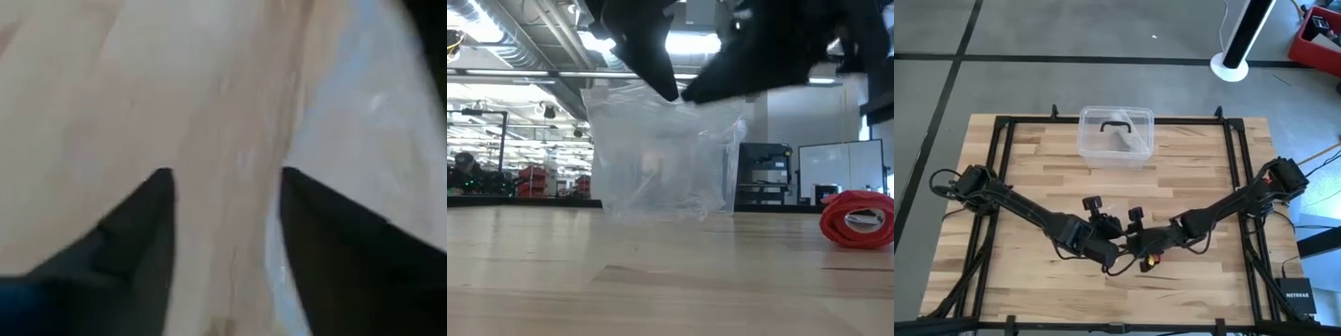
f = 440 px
[INFO] the bag at 390,148 depth along approach from the jaw tips: 0.171 m
[INFO] the bag at 390,148 left/right of gripper: right
